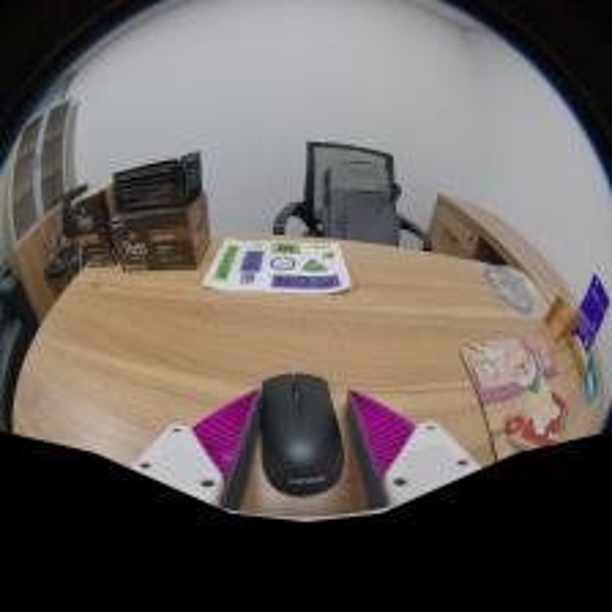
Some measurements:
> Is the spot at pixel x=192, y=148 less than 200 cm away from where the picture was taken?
yes
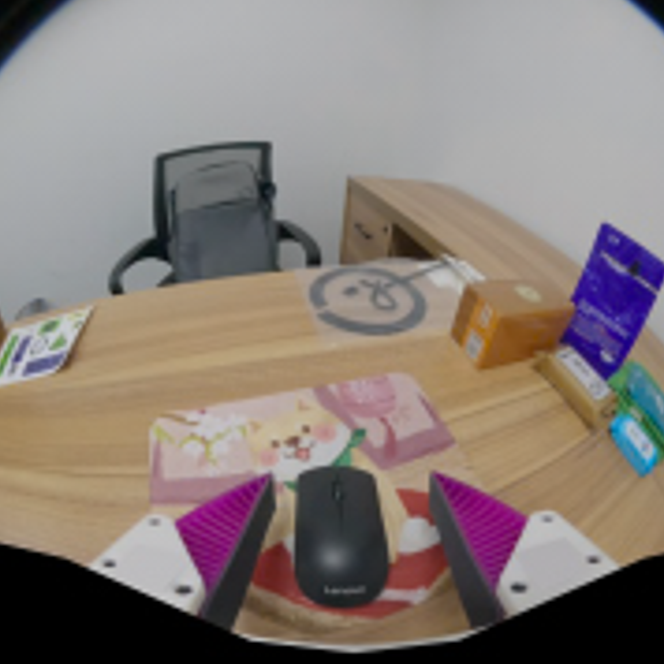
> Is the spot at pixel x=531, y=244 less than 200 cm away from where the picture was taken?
yes
